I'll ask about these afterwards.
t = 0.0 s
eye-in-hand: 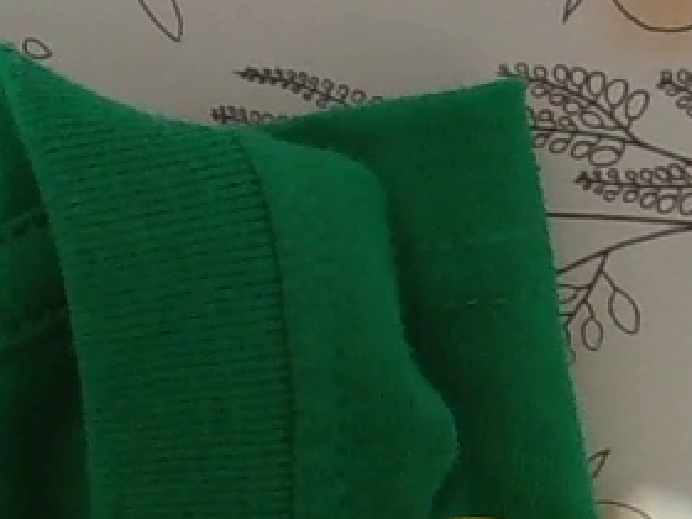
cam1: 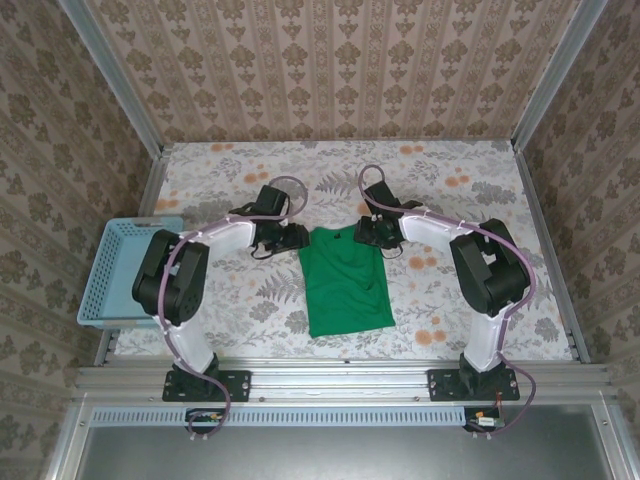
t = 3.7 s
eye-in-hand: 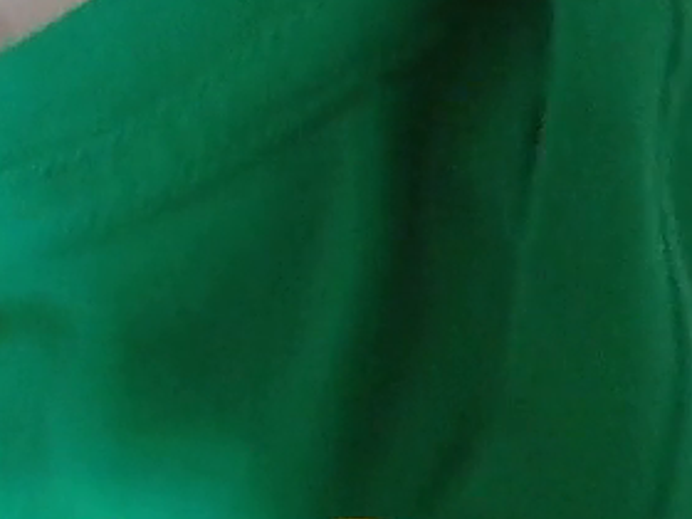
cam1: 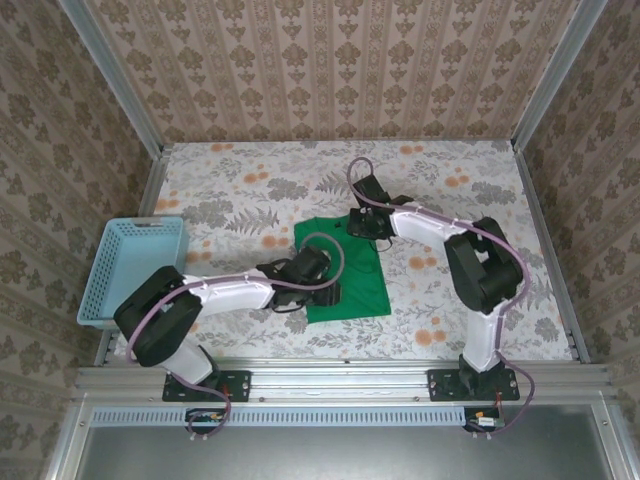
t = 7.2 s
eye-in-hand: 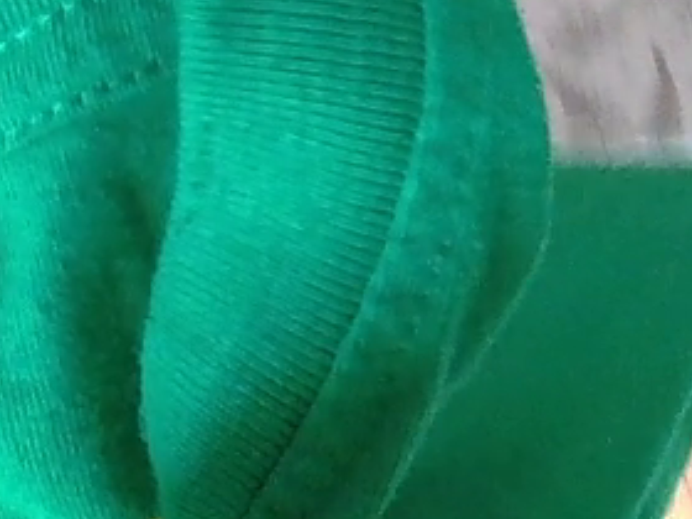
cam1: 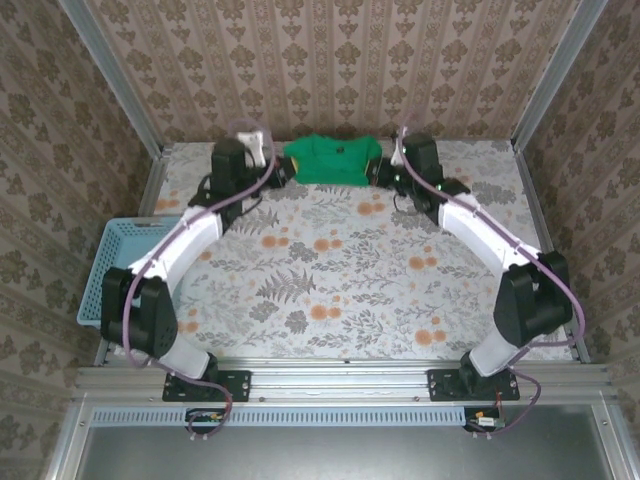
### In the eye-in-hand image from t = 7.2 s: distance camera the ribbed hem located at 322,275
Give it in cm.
6.9 cm

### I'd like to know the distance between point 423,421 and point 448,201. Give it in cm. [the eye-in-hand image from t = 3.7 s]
2.6 cm

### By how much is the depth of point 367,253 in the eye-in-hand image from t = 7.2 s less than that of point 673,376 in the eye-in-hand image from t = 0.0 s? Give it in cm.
3.9 cm

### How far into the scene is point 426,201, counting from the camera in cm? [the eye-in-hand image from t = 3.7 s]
11.8 cm

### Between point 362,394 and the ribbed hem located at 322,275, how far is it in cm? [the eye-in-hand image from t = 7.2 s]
0.9 cm

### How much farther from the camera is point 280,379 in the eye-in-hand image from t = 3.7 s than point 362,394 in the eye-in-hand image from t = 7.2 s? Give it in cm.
4.8 cm

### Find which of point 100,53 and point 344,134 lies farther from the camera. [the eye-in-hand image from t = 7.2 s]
point 100,53

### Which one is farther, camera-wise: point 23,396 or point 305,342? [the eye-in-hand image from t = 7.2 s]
point 23,396

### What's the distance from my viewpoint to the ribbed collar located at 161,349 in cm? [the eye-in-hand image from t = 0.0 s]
8.4 cm

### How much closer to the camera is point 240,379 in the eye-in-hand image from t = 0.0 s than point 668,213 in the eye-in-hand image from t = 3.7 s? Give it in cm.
2.3 cm

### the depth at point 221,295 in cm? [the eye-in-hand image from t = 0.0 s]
8.5 cm

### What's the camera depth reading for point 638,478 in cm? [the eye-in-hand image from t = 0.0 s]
11.0 cm

